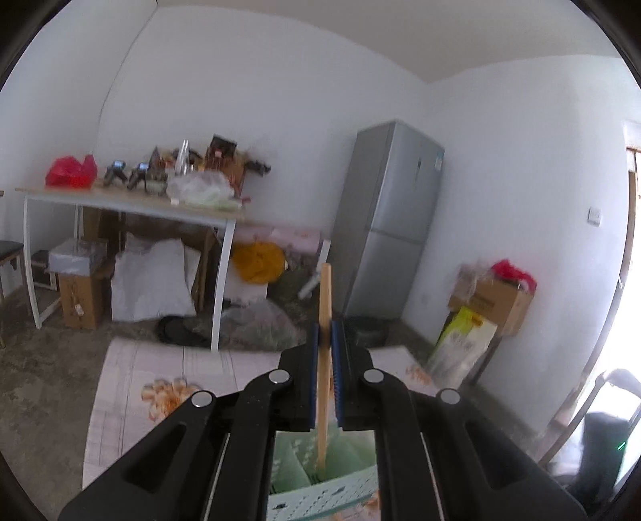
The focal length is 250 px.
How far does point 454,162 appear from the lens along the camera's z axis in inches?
69.55

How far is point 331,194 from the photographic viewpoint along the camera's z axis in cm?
220.2

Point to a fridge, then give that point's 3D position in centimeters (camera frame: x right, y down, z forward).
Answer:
(389, 225), at (51.6, -34.1, 179.9)

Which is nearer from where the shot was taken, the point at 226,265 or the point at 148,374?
the point at 148,374

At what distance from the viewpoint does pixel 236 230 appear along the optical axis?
186.0 centimetres

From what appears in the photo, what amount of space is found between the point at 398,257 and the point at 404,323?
66.7cm

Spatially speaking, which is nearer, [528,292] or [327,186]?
[528,292]

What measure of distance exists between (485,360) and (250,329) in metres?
1.489

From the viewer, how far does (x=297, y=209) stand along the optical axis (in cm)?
214.7

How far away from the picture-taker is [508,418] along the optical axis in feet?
3.282

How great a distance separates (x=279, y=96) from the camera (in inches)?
69.71

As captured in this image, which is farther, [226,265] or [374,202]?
[374,202]

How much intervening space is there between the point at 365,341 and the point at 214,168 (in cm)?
130.8

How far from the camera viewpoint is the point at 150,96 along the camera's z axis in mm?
1362

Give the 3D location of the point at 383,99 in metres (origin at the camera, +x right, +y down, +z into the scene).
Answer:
(0.648, -1.767, 2.052)

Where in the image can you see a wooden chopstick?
(323,361)

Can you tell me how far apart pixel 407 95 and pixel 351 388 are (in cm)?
297.9

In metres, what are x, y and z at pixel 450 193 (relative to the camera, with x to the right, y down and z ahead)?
(1.089, -0.644, 1.807)

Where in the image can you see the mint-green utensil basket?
(321, 489)

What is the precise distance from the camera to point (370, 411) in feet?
0.224
